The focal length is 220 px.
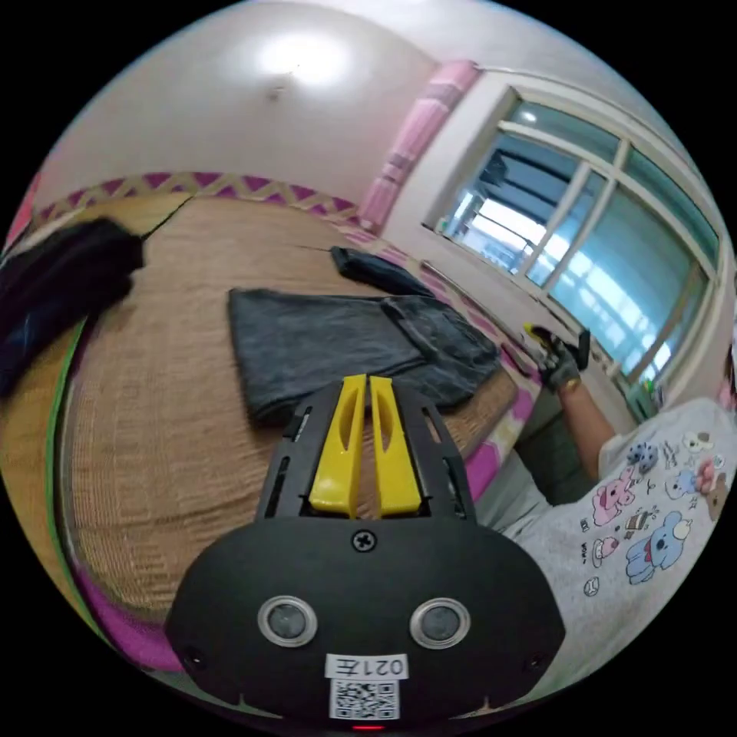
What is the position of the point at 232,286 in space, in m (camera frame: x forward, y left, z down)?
(0.320, 0.250, -0.158)

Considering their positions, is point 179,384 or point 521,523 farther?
point 521,523

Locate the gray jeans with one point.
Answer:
(338, 350)

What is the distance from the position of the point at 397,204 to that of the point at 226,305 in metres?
1.865

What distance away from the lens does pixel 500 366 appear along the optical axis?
59.3 cm

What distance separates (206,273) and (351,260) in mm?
387

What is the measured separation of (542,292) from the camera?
3.275ft

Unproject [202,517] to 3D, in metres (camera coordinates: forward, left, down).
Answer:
(0.110, 0.126, 0.105)

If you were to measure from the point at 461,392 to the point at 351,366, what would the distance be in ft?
0.698

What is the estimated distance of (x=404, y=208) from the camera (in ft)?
4.791

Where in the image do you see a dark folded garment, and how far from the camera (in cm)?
(376,269), 60.1 cm

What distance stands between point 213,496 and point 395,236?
1952 mm

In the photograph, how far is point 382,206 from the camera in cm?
151.3

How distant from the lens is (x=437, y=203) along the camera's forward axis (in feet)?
4.216

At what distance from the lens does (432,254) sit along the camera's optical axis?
140.6cm

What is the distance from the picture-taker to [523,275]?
1.070 meters

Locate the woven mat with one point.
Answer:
[170,431]

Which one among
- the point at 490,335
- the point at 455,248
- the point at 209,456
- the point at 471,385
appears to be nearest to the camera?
the point at 209,456

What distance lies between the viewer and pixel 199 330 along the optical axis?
0.227 metres

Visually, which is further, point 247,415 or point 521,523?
point 521,523
